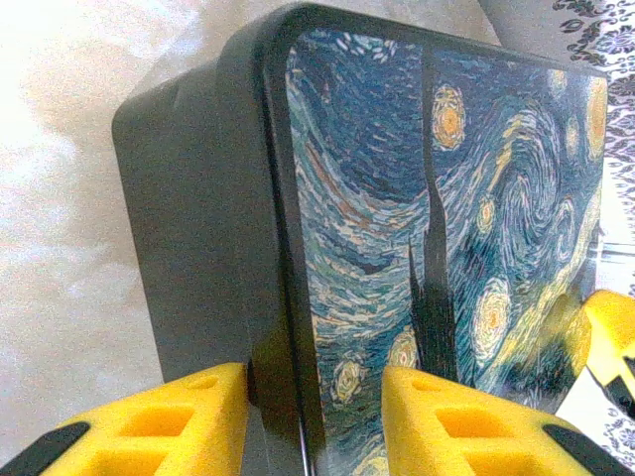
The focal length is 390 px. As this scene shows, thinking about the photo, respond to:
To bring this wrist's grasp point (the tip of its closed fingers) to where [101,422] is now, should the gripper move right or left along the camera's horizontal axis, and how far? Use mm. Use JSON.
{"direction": "left", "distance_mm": 36}

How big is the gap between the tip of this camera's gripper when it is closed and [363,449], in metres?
0.019

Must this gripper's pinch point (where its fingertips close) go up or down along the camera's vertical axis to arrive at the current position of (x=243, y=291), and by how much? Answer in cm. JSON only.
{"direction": "up", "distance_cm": 2.4}

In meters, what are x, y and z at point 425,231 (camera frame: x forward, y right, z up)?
(0.100, 0.029, 0.002)

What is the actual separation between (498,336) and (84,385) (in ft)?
0.475

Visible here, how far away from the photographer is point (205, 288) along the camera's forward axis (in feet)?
0.331

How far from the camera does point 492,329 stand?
0.452 ft

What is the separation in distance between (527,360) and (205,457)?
0.153m

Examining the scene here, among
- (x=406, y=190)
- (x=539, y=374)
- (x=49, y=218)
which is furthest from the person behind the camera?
(x=539, y=374)

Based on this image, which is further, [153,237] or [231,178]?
[153,237]

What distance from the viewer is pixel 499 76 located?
4.71 inches

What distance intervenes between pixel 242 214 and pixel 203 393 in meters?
0.035

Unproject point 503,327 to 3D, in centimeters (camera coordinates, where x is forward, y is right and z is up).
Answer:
(14.4, 7.2, -3.2)

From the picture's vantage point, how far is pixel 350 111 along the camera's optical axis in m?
0.078

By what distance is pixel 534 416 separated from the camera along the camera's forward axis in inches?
2.62

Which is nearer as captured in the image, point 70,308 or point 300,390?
point 300,390

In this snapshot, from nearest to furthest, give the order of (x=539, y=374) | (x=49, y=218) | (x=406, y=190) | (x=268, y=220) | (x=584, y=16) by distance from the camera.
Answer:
(x=268, y=220), (x=406, y=190), (x=49, y=218), (x=539, y=374), (x=584, y=16)

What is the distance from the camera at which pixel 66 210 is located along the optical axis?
0.390 feet

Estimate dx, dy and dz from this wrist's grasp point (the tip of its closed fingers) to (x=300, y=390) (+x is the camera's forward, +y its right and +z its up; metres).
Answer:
(-0.017, -0.003, 0.005)

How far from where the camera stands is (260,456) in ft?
0.322

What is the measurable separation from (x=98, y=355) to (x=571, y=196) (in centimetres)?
21.1

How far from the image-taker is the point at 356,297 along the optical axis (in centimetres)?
8.5

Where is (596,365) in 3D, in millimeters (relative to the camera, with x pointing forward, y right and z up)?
(254, 188, -82)

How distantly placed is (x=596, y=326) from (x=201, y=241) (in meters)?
0.225

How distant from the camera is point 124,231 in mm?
131

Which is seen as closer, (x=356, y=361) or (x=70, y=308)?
(x=356, y=361)

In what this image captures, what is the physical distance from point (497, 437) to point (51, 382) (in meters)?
0.126
